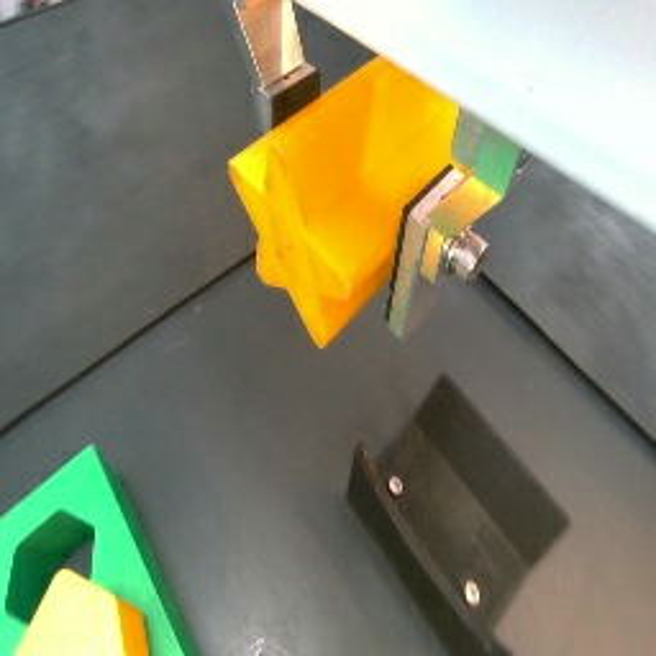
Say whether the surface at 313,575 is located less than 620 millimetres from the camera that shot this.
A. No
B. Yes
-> B
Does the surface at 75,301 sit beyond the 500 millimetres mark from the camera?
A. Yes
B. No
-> B
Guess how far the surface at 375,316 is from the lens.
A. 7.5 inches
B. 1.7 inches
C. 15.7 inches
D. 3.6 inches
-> C
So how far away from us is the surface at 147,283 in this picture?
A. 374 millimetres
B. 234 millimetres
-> A
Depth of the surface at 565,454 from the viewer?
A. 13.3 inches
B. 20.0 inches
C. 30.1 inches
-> A
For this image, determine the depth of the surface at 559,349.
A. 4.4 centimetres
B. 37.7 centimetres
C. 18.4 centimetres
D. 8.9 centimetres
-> B
